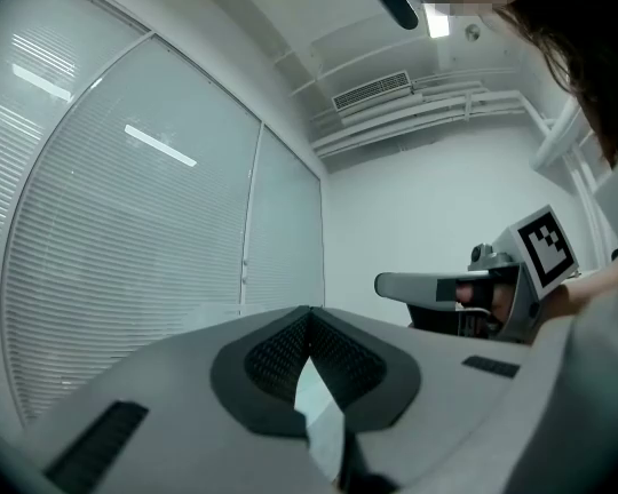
Q1. The surface at 279,126 is how far from the camera?
A1. About 1.41 meters

Q2. I wonder if the surface at 160,142 is further away from the camera than the surface at 208,170.
A2. No

Q3. Ranking the surface at 316,269 and the surface at 293,230 by distance from the camera, which comes out farther?
A3. The surface at 316,269

Q4. I'd like to know the distance between the surface at 293,230 and the surface at 208,170.
A4. About 0.82 meters

Q5. Give me the depth of the surface at 322,178.
A5. About 2.10 meters

Q6. Between the surface at 410,114 and the surface at 316,269, what's the distance?
A6. About 1.99 meters

Q7. In this picture, how far from the camera is the surface at 410,114?
A7. About 1.40 meters

